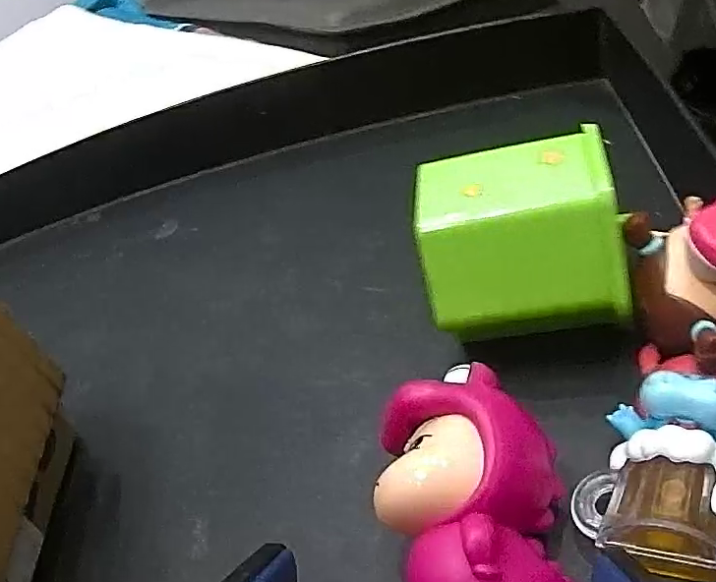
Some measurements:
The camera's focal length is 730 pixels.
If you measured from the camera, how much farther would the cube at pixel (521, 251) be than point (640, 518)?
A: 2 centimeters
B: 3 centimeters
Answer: B: 3 centimeters
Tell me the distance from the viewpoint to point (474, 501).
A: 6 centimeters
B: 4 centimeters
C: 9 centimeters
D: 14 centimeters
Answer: D: 14 centimeters
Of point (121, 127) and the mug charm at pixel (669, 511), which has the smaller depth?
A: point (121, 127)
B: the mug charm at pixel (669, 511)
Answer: B: the mug charm at pixel (669, 511)
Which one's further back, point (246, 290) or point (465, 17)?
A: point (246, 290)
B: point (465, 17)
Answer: B: point (465, 17)
